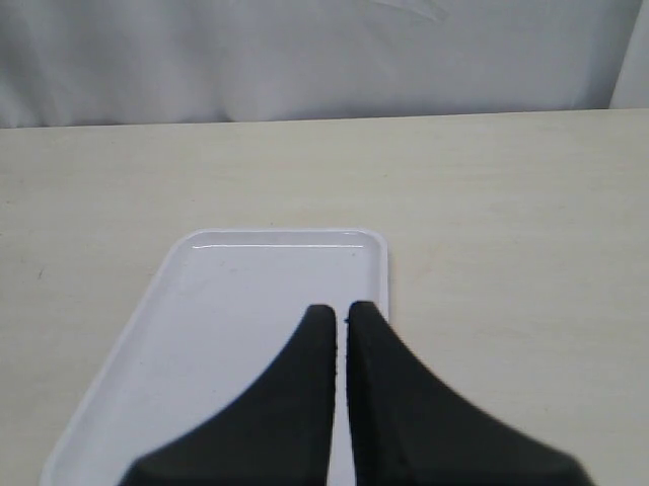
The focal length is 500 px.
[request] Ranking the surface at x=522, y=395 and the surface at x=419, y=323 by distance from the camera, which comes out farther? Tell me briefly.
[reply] Farther: the surface at x=419, y=323
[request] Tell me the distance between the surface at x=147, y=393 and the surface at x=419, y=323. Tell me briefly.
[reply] I'd say 193 millimeters.
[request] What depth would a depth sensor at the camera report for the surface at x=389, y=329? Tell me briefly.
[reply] The depth is 100 millimeters.
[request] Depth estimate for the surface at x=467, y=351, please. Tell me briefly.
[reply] The depth is 339 millimeters.
